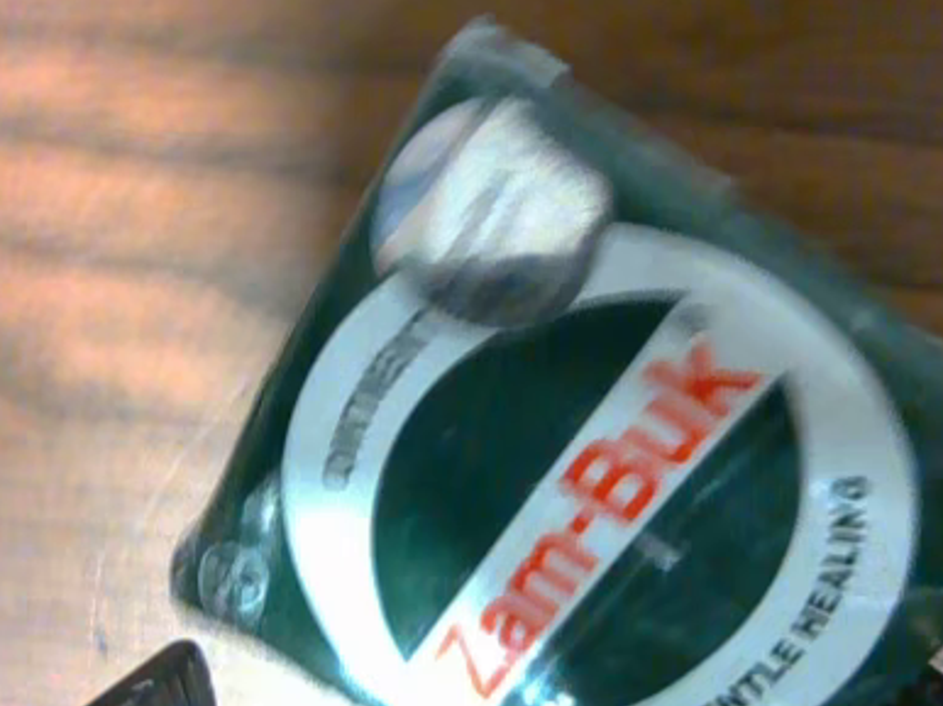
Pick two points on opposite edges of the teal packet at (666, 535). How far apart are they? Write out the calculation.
True size ≈ 5.7 cm
Endpoints: (316, 292), (892, 692)
Size in pixels = √((892 - 316)² + (692 - 292)²) = 701 px
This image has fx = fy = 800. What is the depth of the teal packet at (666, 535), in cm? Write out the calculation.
Depth = focal length · true size / size in pixels = 800 · 5.7 / 701 = 6.5 cm
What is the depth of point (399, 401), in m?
0.066
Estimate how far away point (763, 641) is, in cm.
6.3
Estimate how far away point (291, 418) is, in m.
0.069
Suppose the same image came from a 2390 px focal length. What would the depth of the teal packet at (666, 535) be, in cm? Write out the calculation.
Depth = focal length · true size / size in pixels = 2390 · 5.7 / 701 = 19.4 cm
